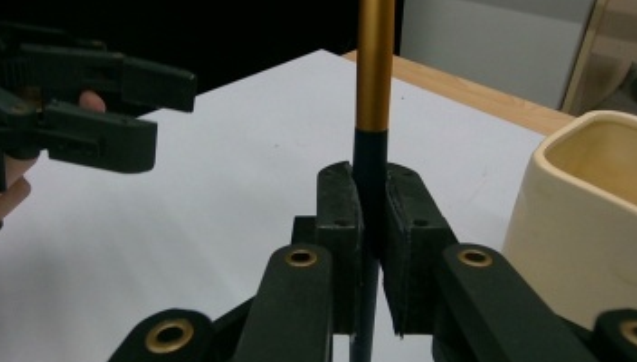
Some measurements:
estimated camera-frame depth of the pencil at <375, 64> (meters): 0.081
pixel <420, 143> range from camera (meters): 0.398
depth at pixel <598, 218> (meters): 0.170
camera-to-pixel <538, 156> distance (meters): 0.190
